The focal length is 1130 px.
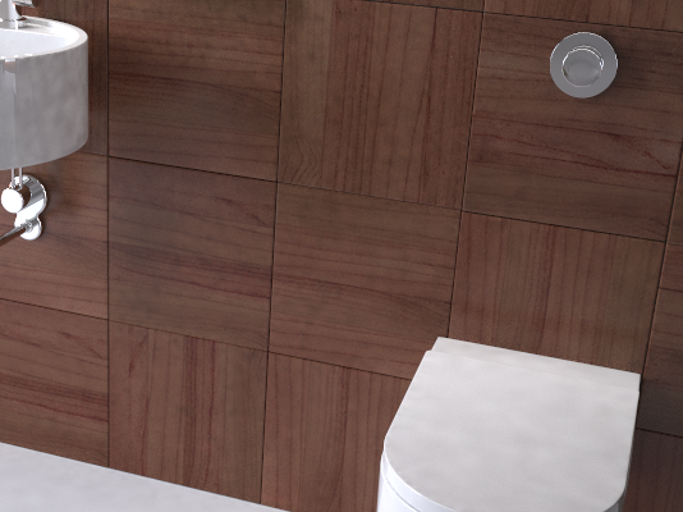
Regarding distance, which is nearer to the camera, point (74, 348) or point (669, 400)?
point (669, 400)

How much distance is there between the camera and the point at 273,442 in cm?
208

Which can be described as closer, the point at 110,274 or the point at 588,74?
the point at 588,74

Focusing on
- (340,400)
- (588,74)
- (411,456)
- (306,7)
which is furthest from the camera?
(340,400)

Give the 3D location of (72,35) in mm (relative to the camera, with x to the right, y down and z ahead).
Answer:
(-446, -365, 1850)

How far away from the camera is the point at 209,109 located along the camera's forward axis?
190 cm

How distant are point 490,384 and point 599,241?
289 millimetres

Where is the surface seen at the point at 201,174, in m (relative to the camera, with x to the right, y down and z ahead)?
(-0.24, -0.14, 1.95)

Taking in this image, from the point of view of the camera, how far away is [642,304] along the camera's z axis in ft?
5.90

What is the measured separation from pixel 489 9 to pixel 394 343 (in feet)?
1.92

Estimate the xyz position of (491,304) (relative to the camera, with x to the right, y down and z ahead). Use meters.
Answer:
(0.24, 0.08, 1.87)

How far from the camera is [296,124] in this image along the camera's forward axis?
1866mm

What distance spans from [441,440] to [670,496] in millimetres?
545

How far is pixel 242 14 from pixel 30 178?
517mm

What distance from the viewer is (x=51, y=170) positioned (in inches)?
79.8

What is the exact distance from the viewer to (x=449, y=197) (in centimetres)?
183

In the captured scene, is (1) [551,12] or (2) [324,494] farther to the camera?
(2) [324,494]

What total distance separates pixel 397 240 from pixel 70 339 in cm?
68

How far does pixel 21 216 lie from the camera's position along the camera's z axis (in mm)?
2064

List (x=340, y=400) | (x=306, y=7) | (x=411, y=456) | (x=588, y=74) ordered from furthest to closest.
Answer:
(x=340, y=400) > (x=306, y=7) > (x=588, y=74) > (x=411, y=456)

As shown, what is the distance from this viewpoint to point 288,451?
2079 mm

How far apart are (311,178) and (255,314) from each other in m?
0.28

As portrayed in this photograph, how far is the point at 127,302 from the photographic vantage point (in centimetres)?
207
